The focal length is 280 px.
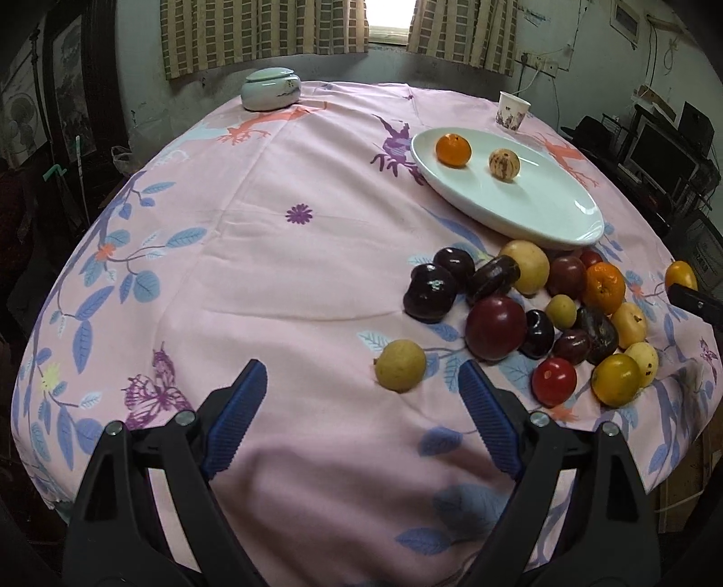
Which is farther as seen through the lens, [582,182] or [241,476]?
[582,182]

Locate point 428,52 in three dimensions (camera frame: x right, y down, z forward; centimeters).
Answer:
(26.4, -92.1, 77.8)

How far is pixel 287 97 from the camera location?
0.471m

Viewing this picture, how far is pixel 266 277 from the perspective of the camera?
0.637ft

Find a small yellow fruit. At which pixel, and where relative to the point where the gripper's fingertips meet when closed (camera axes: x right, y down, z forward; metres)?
(400,365), offset (0.021, 0.006, 0.009)

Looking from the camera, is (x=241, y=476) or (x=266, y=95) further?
(x=266, y=95)

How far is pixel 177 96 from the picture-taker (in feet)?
2.910

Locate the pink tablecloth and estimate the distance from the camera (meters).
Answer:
(271, 253), 0.210 meters

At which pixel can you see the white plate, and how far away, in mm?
(542,212), 266 mm

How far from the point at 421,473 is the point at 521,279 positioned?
0.495ft

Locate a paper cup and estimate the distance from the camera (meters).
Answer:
(514, 111), 0.424 meters

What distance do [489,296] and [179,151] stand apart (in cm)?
46.9

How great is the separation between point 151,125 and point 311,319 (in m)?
1.095

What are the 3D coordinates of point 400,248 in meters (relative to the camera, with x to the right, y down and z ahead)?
(0.031, -0.030, 0.220)

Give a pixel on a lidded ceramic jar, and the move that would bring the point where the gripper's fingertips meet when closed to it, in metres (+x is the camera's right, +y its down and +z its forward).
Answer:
(270,88), offset (-0.186, -0.440, 0.309)

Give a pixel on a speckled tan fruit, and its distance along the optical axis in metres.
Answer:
[504,164], 0.286 metres

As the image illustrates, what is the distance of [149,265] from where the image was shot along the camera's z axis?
19.2cm

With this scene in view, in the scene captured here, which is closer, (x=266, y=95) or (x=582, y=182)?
(x=582, y=182)

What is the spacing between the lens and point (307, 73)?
925mm

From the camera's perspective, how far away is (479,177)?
0.300m

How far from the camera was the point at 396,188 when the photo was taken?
275 millimetres

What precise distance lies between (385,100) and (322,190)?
0.412 meters

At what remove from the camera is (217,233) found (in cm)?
22.3
